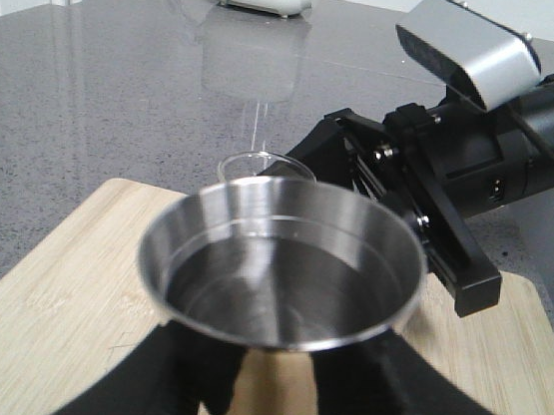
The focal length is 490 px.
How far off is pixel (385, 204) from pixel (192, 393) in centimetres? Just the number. 15.6
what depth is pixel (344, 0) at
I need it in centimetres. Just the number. 117.7
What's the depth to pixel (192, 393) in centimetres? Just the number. 9.5
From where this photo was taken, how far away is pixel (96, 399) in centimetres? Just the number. 7.2
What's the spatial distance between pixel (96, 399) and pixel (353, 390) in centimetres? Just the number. 4.4
